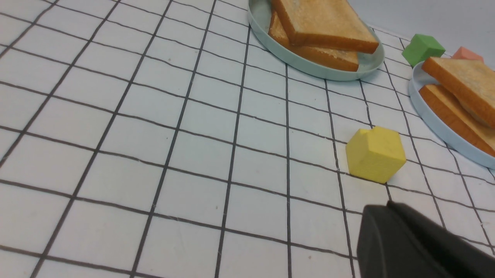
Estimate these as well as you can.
Between the sandwich and the yellow cube, the one closer to the camera is the yellow cube.
Side to side, the width of the yellow cube is about 0.053 metres.
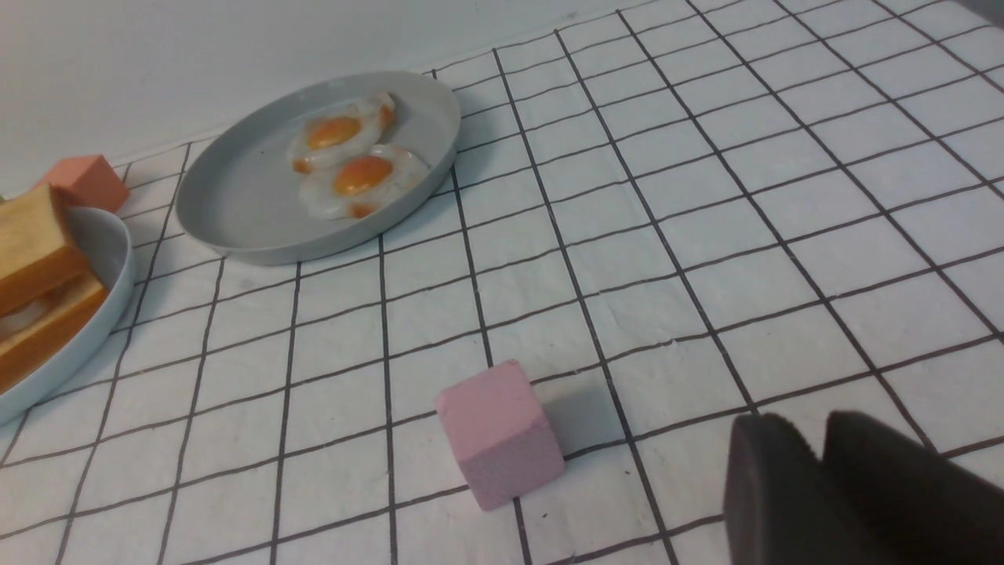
Side to side, the width of the pink cube is about 0.034 metres.
